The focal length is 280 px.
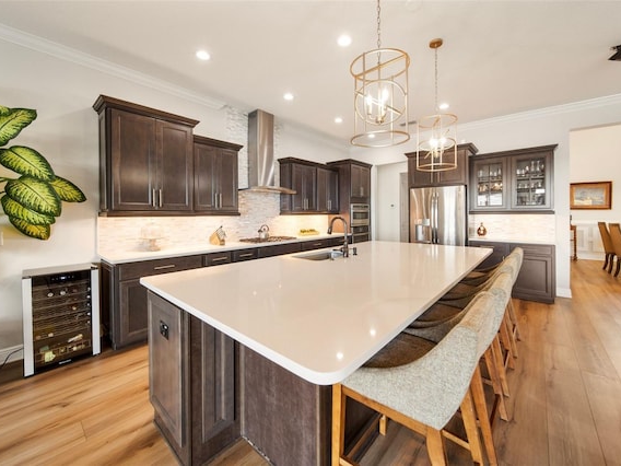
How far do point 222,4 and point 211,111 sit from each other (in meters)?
2.01

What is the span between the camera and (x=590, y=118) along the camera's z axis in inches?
158

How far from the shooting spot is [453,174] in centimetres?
460

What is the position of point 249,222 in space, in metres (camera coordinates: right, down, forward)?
(-1.00, -0.17, 4.64)

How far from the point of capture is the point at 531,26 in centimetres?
242

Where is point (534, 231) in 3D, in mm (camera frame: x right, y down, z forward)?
(3704, -25, 4495)

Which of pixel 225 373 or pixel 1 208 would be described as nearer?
pixel 225 373

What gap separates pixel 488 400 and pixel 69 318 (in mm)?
3483

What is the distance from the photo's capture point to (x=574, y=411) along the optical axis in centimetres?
176

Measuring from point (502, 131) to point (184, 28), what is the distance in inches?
195

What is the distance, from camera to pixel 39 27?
101 inches

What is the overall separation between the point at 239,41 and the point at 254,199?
2.39 metres

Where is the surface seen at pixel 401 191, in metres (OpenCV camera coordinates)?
(2.14, -0.96, 6.44)

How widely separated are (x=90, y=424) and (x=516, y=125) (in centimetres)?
635

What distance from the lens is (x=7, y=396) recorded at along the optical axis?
82.5 inches

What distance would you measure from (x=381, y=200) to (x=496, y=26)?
4483mm

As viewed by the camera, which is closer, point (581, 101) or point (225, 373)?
point (225, 373)

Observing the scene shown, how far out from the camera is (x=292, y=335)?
92 centimetres

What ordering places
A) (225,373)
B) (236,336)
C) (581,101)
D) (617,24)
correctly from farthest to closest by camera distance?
(581,101), (617,24), (225,373), (236,336)

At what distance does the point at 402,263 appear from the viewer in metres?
2.23

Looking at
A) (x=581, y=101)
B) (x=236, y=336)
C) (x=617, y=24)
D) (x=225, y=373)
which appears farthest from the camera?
(x=581, y=101)

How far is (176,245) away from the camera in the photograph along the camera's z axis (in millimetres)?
3705
